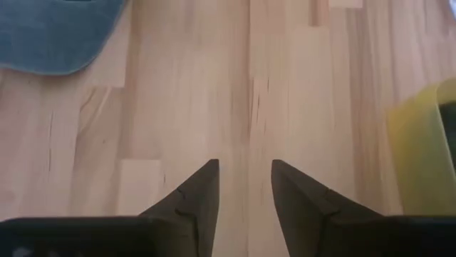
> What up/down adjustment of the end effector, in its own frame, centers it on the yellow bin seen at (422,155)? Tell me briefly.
Shift 1.5 in down.
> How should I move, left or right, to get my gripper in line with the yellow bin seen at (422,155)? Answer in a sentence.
For alignment with the yellow bin seen at (422,155), the direction of travel is right.
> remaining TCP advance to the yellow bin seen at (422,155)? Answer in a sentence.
The remaining forward travel before the fingers are even with the yellow bin seen at (422,155) is 3.4 in.
